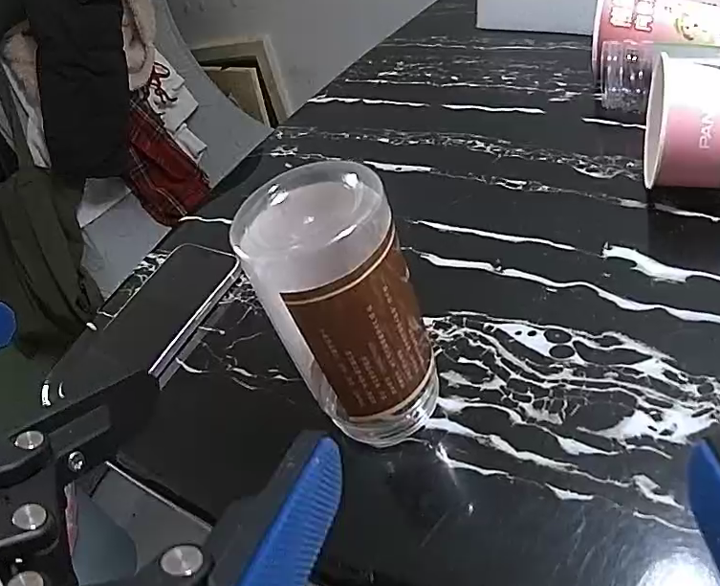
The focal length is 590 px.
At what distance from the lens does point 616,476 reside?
0.229 m

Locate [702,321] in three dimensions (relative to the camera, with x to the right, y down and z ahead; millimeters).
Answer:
(177, 16, 269)

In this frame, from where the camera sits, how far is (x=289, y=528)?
9.5 centimetres

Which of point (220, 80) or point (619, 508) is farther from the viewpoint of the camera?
point (220, 80)

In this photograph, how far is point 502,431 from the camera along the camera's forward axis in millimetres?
264

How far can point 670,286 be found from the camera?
29.1cm

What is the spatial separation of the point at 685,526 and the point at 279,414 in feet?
0.682

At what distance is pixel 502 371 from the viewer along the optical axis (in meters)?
0.287

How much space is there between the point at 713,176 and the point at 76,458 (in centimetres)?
35.0

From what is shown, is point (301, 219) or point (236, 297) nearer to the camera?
point (301, 219)

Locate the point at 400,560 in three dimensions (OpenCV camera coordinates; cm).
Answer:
(1.2, 11.4, 23.5)

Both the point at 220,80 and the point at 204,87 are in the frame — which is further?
the point at 220,80

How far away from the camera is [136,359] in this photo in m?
0.369

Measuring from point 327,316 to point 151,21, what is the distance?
976 millimetres

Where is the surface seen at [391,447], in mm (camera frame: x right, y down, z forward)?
(13, 74, 276)

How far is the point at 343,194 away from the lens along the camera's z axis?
215mm

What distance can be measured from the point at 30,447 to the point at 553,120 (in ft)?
1.436

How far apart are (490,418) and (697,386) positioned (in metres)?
0.103

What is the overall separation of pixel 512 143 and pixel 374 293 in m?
0.269

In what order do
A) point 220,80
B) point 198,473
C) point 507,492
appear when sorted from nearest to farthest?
point 507,492, point 198,473, point 220,80

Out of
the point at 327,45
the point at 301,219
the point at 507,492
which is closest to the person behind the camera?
the point at 301,219

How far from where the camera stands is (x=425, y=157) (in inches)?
17.61

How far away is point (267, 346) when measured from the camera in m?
0.349
